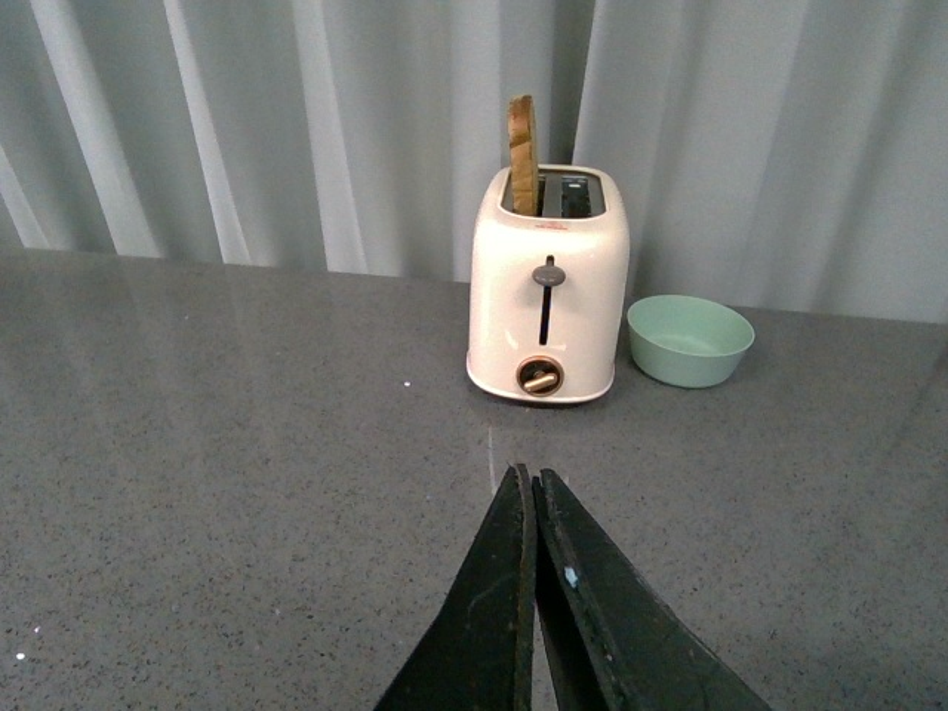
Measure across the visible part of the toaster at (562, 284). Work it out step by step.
Real size: about 12.1 cm
Edges: (471, 279), (623, 288)
Size in pixels = sqrt((623 - 471)^2 + (288 - 279)^2) = 152 px
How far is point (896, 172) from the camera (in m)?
0.619
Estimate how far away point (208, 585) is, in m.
0.367
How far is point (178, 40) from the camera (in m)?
0.626
